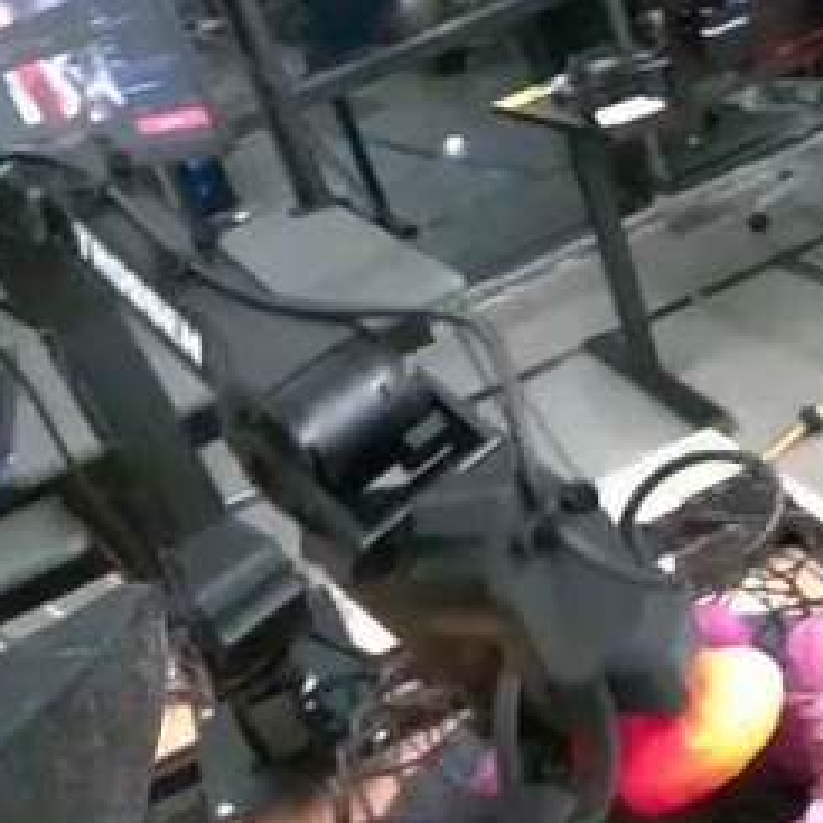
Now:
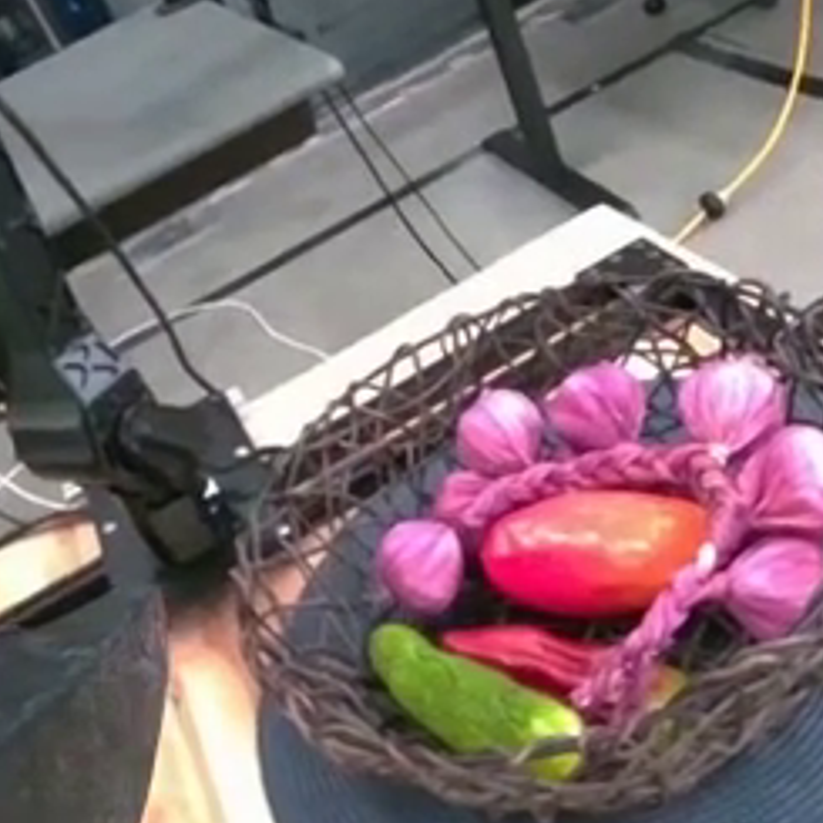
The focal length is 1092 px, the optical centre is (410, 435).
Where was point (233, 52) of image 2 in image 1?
[361, 258]
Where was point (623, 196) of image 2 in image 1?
[720, 403]
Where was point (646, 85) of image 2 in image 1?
[747, 297]
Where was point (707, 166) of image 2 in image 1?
[806, 379]
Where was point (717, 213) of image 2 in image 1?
[816, 428]
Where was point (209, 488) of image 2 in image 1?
[308, 683]
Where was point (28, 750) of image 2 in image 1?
on the gripper
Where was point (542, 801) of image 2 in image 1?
out of view
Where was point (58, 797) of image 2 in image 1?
on the gripper
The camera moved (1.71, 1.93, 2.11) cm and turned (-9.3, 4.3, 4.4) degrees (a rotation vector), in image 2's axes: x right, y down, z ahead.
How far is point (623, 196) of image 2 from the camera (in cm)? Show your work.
Match in image 1: (720, 403)
Lens distortion: small
Without the rotation = (720, 403) rotated by (9.3, -4.3, -4.4) degrees = (628, 205)
Shift in y = 205 - 196 = 9 px, too small to triangulate
Depth ~ 263.5 cm
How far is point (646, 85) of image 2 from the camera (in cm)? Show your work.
Match in image 1: (747, 297)
Lens distortion: small
Without the rotation = (747, 297) rotated by (9.3, -4.3, -4.4) degrees = (651, 93)
Shift in y = 93 - 85 = 8 px, too small to triangulate
Depth ~ 306.0 cm
